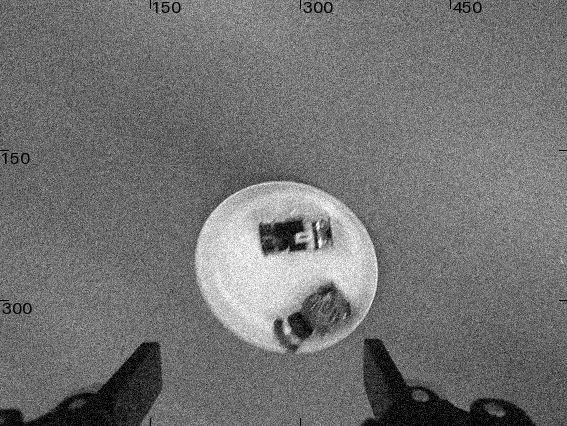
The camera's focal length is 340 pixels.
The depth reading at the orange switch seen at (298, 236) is 310mm.
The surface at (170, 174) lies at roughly 357mm from the camera.
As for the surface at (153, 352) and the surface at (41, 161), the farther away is the surface at (41, 161).
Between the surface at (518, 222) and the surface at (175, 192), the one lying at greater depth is the surface at (175, 192).
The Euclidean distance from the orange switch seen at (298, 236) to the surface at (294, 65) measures 154mm.
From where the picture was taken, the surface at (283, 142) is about 328mm away.
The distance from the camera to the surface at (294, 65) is 308mm.
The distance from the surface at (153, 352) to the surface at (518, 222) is 319mm.
